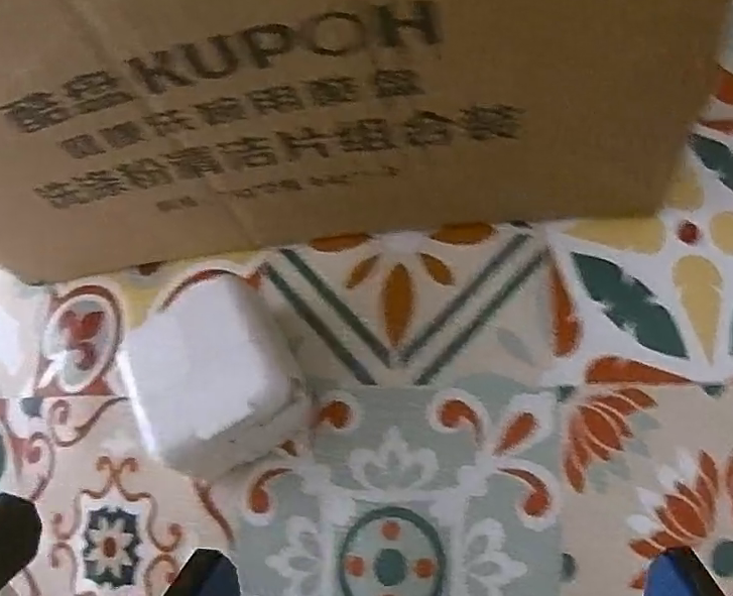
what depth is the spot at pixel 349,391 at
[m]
0.179 m.

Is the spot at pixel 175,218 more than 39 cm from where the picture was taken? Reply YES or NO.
NO.

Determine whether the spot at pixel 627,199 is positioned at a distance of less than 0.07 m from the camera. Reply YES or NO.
NO.

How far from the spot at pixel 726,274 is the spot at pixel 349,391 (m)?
0.121 m.

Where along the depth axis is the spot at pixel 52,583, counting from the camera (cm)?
17.5 cm.

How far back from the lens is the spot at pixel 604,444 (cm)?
15.6 cm.

